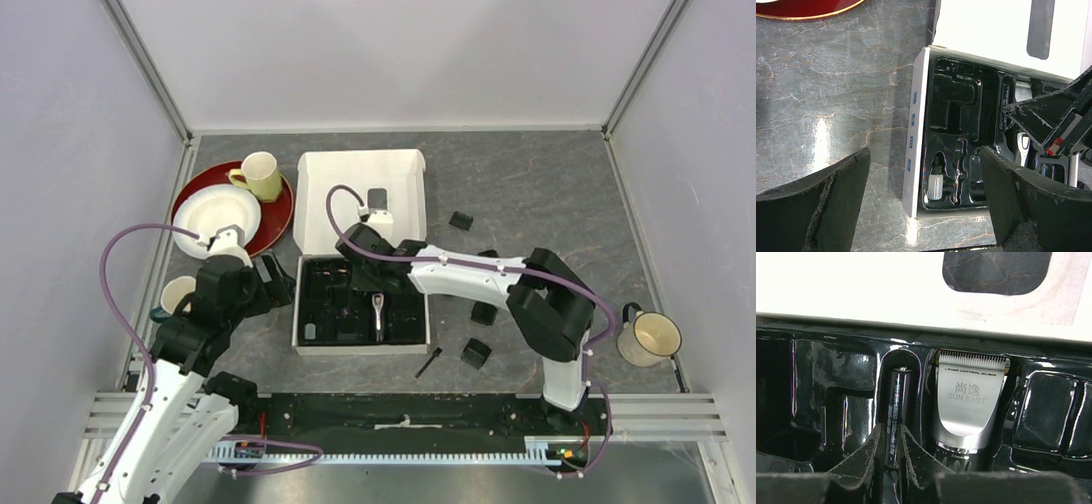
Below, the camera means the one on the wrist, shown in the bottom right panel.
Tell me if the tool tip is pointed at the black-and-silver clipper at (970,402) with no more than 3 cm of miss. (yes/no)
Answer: No
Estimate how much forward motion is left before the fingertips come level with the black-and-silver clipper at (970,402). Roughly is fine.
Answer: It's 1 cm.
